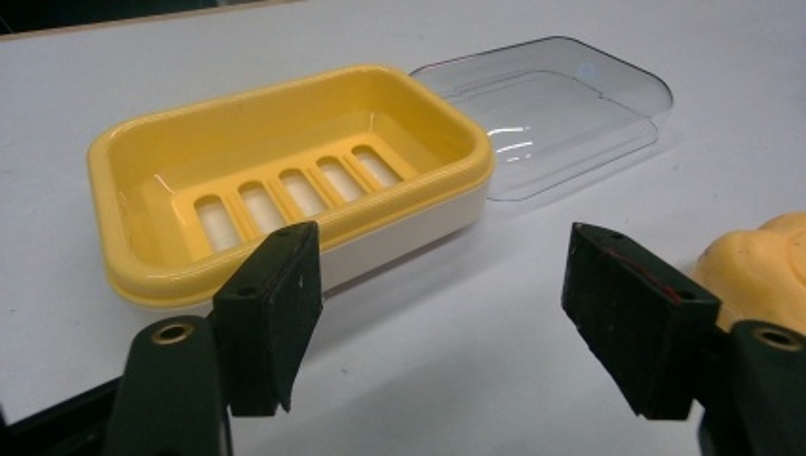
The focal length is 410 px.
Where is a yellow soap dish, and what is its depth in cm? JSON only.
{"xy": [339, 147], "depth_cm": 19.1}
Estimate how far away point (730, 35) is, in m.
0.338
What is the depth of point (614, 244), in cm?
8.3
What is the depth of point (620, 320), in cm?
7.6
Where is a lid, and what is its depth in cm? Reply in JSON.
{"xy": [569, 109], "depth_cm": 24.2}
